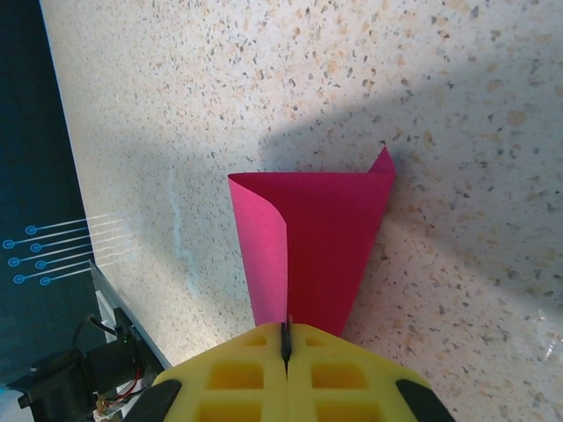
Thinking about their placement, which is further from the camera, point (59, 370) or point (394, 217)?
point (59, 370)

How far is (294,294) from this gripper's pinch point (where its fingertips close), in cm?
2.5

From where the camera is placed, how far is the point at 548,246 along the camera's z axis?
8.8 centimetres

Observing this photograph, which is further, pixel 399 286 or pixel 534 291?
pixel 399 286

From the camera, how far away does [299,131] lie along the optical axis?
0.492 feet

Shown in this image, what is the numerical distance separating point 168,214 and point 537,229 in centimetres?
26.7

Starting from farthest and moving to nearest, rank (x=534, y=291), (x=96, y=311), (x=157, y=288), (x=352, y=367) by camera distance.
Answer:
(x=96, y=311)
(x=157, y=288)
(x=534, y=291)
(x=352, y=367)

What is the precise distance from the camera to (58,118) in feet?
2.120

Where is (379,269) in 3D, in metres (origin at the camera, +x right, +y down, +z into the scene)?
(0.037, 0.021, 0.132)

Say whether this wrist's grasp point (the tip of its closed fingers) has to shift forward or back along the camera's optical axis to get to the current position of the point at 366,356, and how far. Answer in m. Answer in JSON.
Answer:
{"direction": "back", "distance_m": 0.022}

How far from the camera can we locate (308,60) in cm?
13.7

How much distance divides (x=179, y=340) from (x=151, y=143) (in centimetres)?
20.2

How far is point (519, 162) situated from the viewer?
89 millimetres

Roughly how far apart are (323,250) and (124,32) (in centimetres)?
27.9

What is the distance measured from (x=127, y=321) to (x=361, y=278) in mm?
515

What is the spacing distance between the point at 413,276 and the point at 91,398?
0.474 meters

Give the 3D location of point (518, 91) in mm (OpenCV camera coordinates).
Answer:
(59, -31, 86)

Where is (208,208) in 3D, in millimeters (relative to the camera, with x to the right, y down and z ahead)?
(-50, -4, 235)

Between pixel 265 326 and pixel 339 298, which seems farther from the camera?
pixel 339 298

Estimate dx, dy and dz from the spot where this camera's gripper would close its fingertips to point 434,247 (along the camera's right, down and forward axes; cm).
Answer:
(4.8, -2.4, 2.0)

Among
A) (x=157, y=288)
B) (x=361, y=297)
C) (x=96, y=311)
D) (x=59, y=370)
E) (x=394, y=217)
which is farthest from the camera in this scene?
(x=96, y=311)

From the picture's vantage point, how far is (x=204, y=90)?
0.672 ft

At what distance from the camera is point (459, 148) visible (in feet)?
0.327

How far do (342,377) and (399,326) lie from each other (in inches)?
2.68

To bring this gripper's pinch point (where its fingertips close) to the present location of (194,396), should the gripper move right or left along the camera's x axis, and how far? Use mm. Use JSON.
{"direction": "left", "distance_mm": 16}

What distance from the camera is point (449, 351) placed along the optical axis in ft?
0.382

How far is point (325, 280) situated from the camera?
12.1cm
